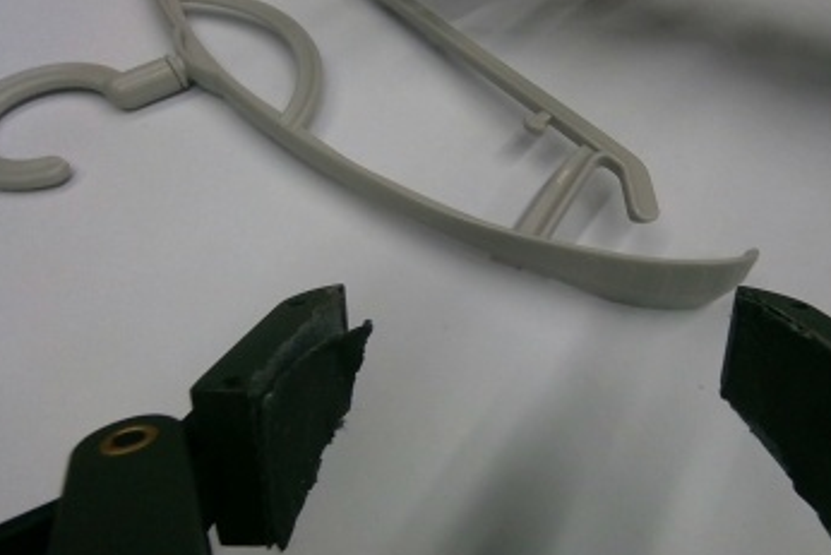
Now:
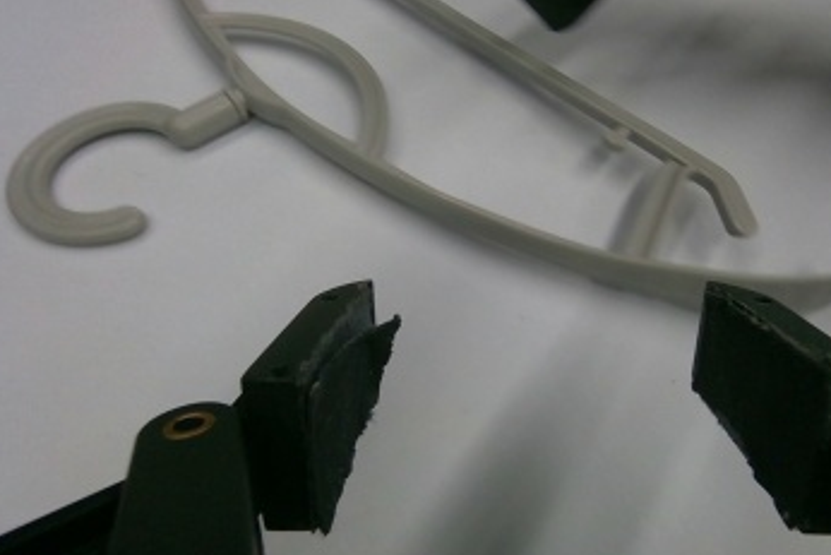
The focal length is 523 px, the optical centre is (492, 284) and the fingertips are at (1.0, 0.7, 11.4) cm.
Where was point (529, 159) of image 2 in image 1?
[456, 138]
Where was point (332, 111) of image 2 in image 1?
[269, 83]
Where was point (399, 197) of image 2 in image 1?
[329, 174]
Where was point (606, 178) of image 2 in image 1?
[526, 163]
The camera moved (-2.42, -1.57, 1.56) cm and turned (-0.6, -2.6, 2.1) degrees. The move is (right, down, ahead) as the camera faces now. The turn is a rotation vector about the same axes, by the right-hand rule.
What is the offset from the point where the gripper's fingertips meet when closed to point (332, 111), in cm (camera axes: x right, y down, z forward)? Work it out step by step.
In image 1: (269, 83)
Lens distortion: small
Without the rotation = (269, 83) rotated by (0.6, 2.6, -2.1) degrees = (289, 88)
Shift in x = 289 − 332 = -43 px
Pixels from centre = 289 − 492 = -203 px
Depth = (focal length × move right − pixels from centre × move ahead) ÷ shift = (523 × (-2.42) − (-203) × 1.56) ÷ (-43) = (-1265.66 − (-316.68)) ÷ (-43) = -948.98 ÷ (-43) = 22.1 cm
Right of the camera = (x − centre x) × depth ÷ focal length = (332 − 492) × 22.1 ÷ 523 = -6.8 cm
Down from the camera = (y − centre y) × depth ÷ focal length = (111 − 284) × 22.1 ÷ 523 = -7.3 cm
From the fingertips = (right, down, depth) − fingertips = (-6.8, -7.3, 22.1) − (1.0, 0.7, 11.4) = (-7.8, -8.0, 10.7) cm
Is that point where the fingertips would close? no
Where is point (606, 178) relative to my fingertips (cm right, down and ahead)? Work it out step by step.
In image 1: (526, 163)
Lens distortion: small
Without the rotation = (526, 163) rotated by (0.6, 2.6, -2.1) degrees = (545, 155)
Shift in x = 545 − 606 = -61 px
Pixels from centre = 545 − 492 = 53 px
Depth = (focal length × move right − pixels from centre × move ahead) ÷ shift = (523 × (-2.42) − 53 × 1.56) ÷ (-61) = (-1265.66 − 82.68) ÷ (-61) = -1348.34 ÷ (-61) = 22.1 cm
Right of the camera = (x − centre x) × depth ÷ focal length = (606 − 492) × 22.1 ÷ 523 = 4.8 cm
Down from the camera = (y − centre y) × depth ÷ focal length = (178 − 284) × 22.1 ÷ 523 = -4.5 cm
From the fingertips = (right, down, depth) − fingertips = (4.8, -4.5, 22.1) − (1.0, 0.7, 11.4) = (3.8, -5.2, 10.7) cm
Is that point where the fingertips would close? no
